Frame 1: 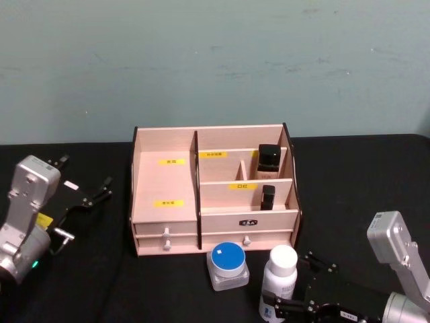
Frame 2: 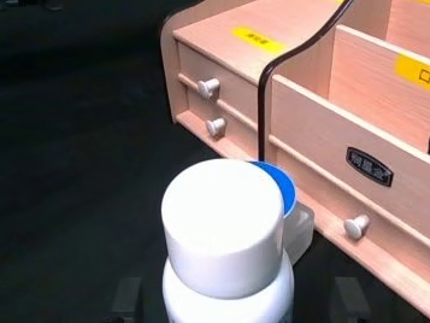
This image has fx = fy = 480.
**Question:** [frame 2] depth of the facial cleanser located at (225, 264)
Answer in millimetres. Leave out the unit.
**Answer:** 127

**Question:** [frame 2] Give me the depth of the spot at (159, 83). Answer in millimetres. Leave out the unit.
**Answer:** 462

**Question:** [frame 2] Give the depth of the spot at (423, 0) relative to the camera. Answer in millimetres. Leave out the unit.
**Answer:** 309

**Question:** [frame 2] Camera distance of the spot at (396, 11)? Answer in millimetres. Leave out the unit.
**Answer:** 328

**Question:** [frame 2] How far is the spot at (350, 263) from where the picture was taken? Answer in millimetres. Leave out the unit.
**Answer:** 291

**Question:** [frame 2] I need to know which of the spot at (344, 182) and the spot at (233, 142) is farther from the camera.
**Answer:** spot at (233, 142)

